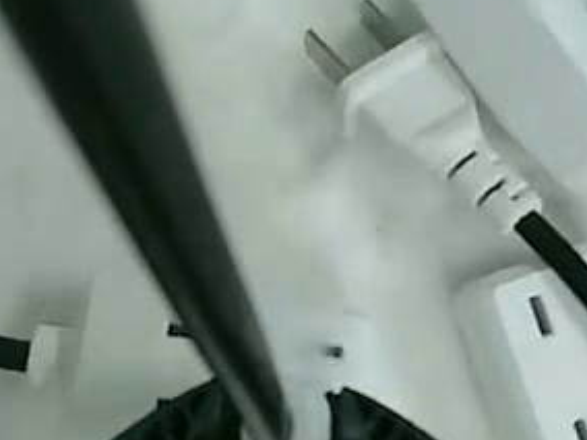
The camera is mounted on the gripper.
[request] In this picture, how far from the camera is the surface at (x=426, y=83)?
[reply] Somewhere near 16.3 centimeters.
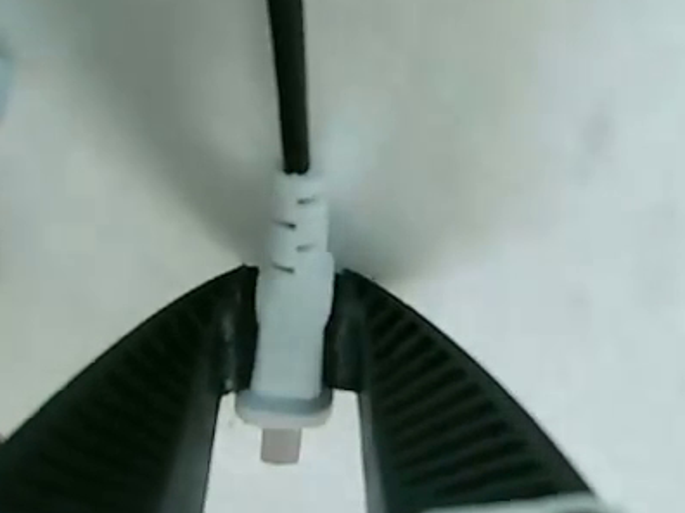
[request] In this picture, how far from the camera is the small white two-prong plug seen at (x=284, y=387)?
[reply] Somewhere near 11.7 centimeters.
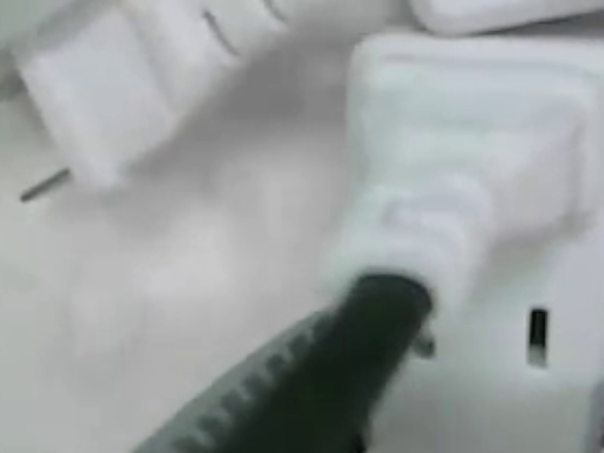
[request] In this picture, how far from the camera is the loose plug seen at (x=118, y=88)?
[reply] Somewhere near 11.3 centimeters.
